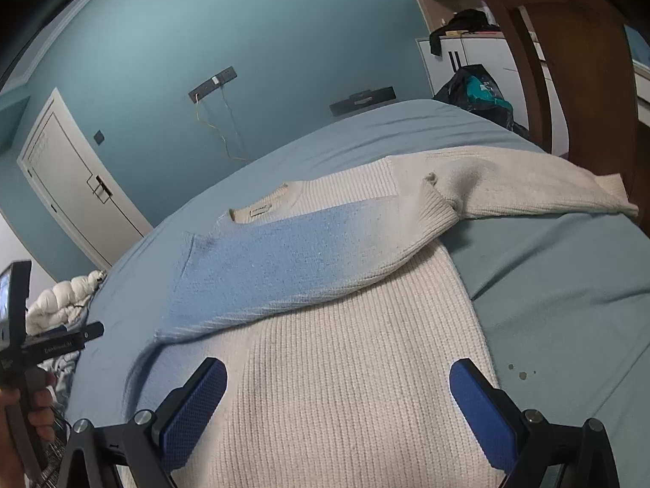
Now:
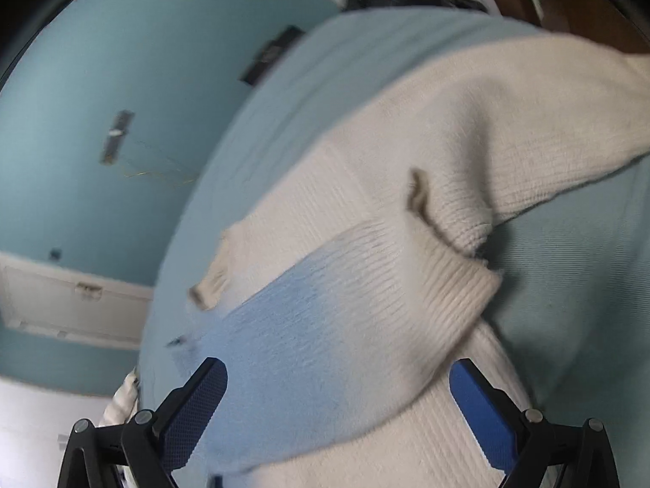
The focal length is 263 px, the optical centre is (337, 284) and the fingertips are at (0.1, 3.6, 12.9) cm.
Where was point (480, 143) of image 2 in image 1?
[470, 182]
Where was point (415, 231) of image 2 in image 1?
[424, 187]
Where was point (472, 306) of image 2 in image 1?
[441, 223]
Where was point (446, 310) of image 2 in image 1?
[427, 222]
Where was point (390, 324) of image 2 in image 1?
[389, 238]
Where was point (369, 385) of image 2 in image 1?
[363, 267]
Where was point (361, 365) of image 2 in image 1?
[362, 255]
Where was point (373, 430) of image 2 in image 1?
[355, 293]
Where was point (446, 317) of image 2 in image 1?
[426, 226]
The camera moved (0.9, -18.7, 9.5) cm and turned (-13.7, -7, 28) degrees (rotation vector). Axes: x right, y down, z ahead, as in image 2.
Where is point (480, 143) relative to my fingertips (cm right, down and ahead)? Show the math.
In image 1: (470, 182)
Lens distortion: too large to triangulate
Depth by eye ≈ 15.1 cm
Right of the camera ≈ 10.5 cm
Down from the camera ≈ -10.4 cm
Offset = (right, down, depth) - fingertips = (10.5, -10.4, 15.1) - (0.1, 3.6, 12.9) = (10.4, -14.0, 2.2) cm
Between the fingers? no
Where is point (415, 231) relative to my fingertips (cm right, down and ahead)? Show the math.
In image 1: (424, 187)
Lens distortion: too large to triangulate
Depth by eye ≈ 15.0 cm
Right of the camera ≈ 4.6 cm
Down from the camera ≈ -3.2 cm
Offset = (right, down, depth) - fingertips = (4.6, -3.2, 15.0) - (0.1, 3.6, 12.9) = (4.5, -6.8, 2.1) cm
Between the fingers? no
